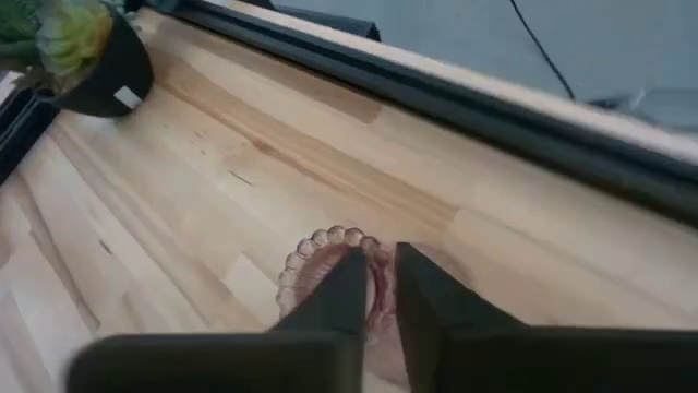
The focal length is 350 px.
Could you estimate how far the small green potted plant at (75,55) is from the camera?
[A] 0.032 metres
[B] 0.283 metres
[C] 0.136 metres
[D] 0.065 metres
[B] 0.283 metres

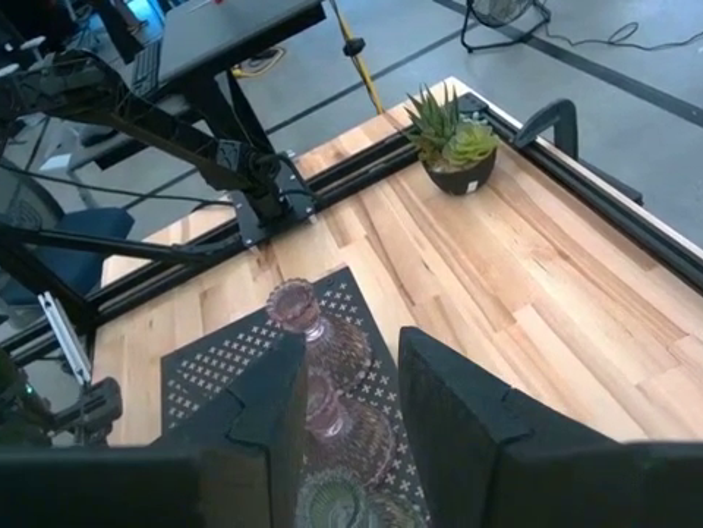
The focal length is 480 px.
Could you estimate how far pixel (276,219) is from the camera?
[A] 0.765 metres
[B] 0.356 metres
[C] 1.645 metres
[A] 0.765 metres

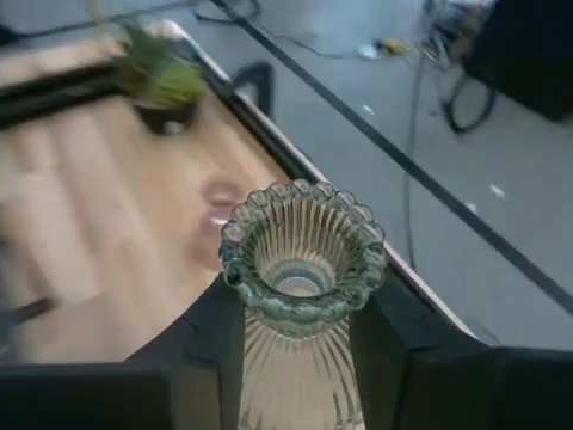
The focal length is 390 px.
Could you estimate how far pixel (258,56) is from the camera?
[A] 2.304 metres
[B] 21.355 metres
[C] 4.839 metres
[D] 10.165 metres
[A] 2.304 metres

